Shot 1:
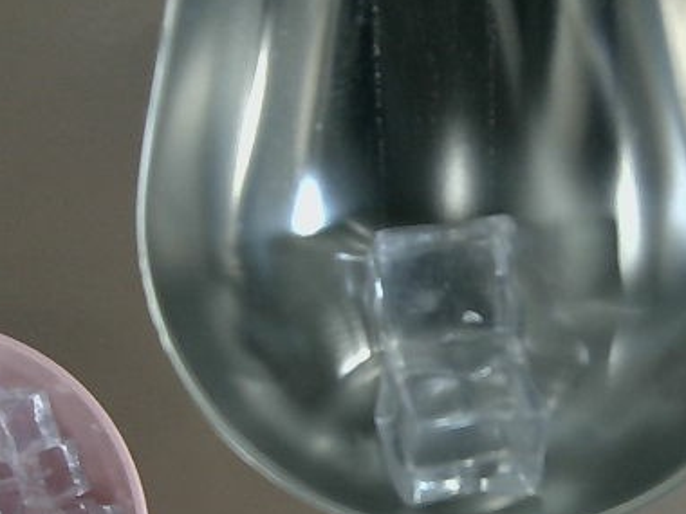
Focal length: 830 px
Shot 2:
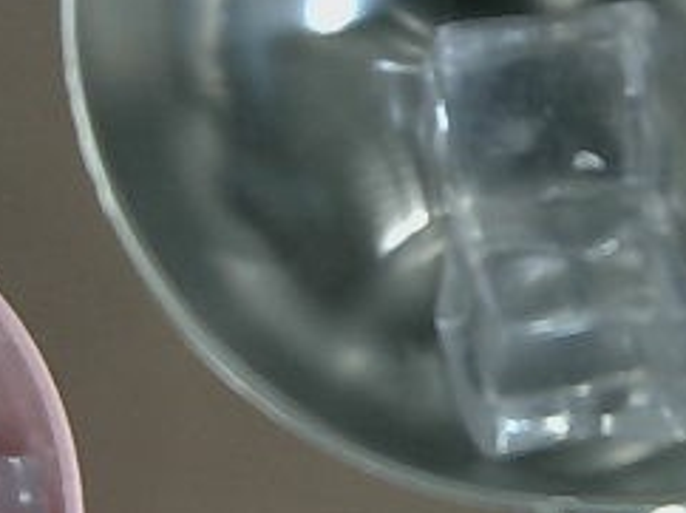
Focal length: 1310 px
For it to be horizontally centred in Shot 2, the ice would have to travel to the left.
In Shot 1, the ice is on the right.
